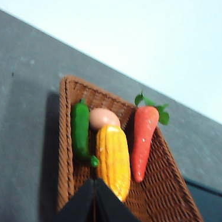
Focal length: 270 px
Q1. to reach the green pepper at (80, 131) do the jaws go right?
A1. No.

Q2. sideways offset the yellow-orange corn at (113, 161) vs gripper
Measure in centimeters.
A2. Maybe 2.3 centimeters to the right.

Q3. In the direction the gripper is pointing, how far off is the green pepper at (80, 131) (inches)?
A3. 9.7 inches forward.

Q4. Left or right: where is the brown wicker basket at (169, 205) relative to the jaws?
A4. Right, no doubt.

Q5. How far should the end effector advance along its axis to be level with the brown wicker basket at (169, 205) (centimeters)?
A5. 19.6 centimeters in the pointing direction.

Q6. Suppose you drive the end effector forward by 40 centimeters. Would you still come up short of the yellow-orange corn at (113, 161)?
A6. No.

